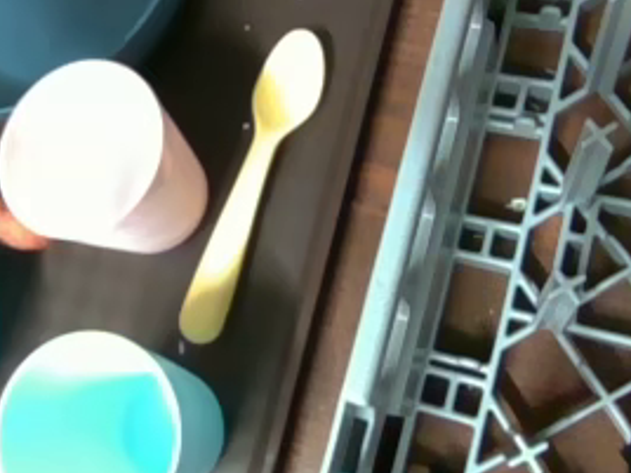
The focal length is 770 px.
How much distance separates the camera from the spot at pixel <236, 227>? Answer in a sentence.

The spot at pixel <236, 227> sits about 36.5 cm away.

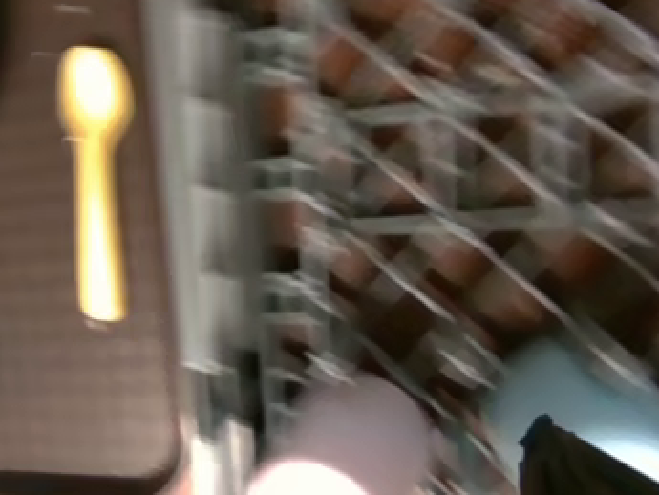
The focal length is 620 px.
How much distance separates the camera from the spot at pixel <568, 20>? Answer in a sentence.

The spot at pixel <568, 20> sits about 30.4 cm away.

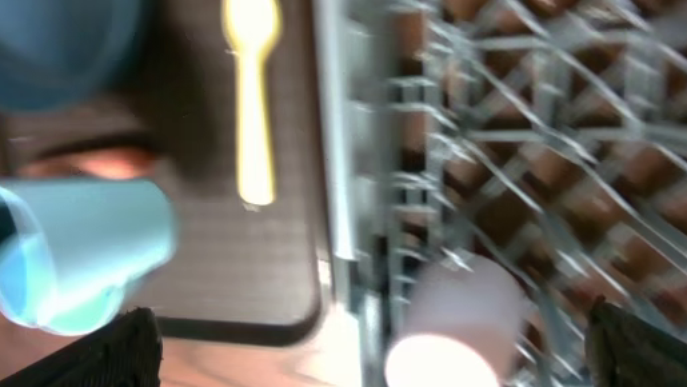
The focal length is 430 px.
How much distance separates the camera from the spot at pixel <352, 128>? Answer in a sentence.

The spot at pixel <352, 128> sits about 21.2 cm away.

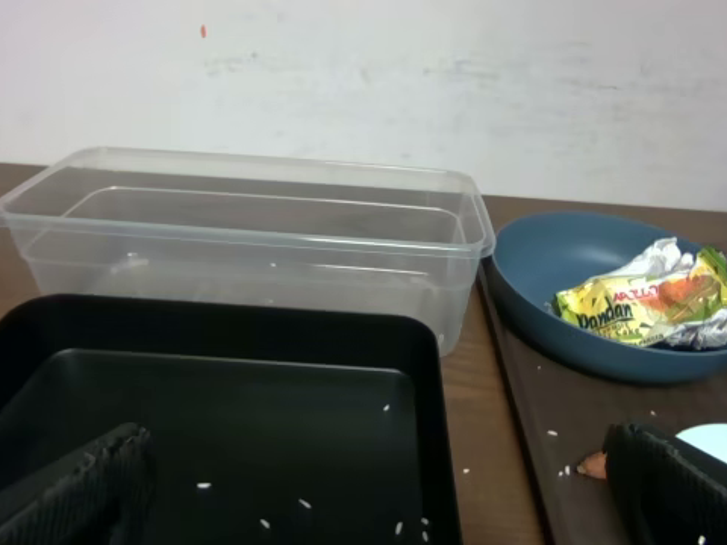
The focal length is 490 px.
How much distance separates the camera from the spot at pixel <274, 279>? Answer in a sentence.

The spot at pixel <274, 279> sits about 31.5 cm away.

